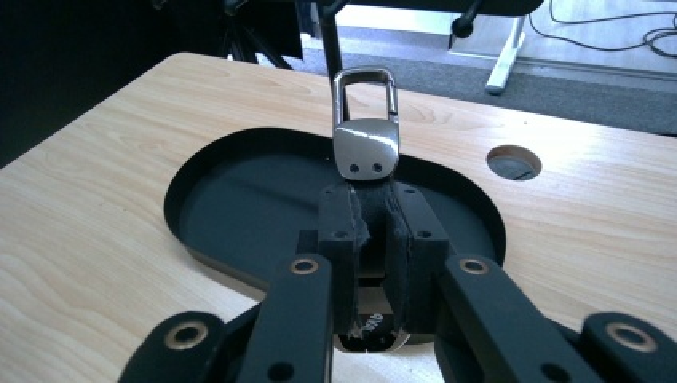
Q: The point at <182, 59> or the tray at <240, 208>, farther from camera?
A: The point at <182, 59>
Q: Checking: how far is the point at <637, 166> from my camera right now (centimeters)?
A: Approx. 31.6 cm
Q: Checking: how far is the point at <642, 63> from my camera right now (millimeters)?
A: Approx. 1463 mm
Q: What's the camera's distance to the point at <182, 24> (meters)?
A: Approx. 1.256 m
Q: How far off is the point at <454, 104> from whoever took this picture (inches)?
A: Approx. 16.1 in
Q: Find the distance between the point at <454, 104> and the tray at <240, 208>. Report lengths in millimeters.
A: Approx. 270 mm
